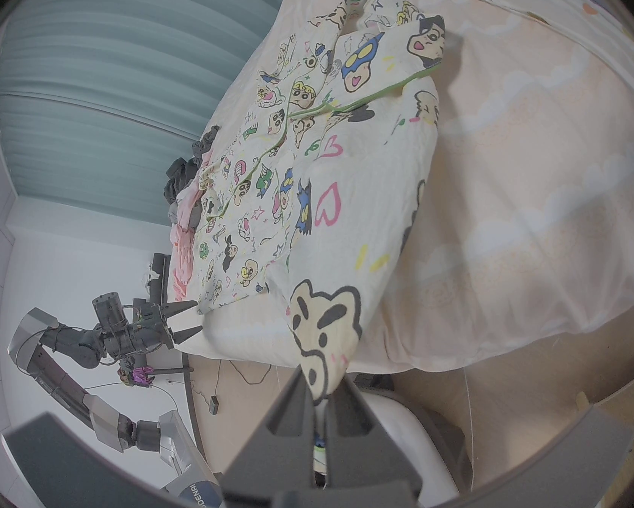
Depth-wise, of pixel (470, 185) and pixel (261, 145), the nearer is pixel (470, 185).
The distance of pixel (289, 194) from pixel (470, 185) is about 17 cm.
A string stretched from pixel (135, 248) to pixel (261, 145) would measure 287 cm.
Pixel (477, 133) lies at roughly 9 cm from the camera.
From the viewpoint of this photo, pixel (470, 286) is 9 cm away.
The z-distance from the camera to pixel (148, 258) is 211 cm.
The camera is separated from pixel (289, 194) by 21 cm.
